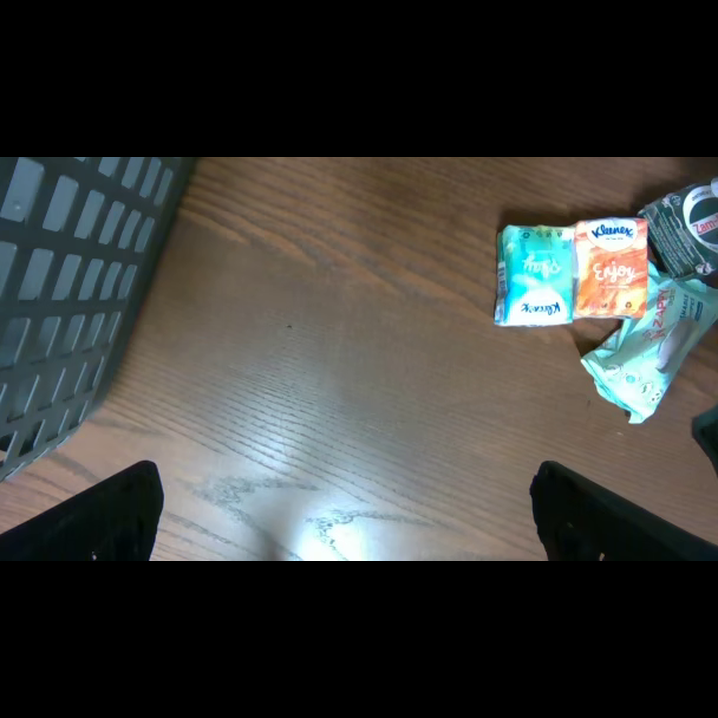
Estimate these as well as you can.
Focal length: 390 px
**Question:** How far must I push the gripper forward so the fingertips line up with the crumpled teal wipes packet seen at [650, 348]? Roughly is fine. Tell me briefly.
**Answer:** Roughly 18 cm.

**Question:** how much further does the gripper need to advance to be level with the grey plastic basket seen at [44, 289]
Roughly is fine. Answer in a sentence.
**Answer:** It's 11 cm.

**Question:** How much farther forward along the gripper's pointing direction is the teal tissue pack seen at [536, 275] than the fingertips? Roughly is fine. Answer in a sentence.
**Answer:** That'd be 21 cm.

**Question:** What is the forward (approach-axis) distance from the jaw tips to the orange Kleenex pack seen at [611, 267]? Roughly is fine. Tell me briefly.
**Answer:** About 21 cm along the axis.

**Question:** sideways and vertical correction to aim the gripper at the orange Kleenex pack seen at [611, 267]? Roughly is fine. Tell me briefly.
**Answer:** 20 cm to the right and 0 cm up.

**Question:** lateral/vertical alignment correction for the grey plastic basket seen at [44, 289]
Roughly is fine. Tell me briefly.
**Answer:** Roughly 15 cm to the left and 2 cm up.

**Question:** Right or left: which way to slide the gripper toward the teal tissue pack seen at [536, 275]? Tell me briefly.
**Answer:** Looks like right.

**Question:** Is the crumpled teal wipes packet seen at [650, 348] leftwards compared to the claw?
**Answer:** no

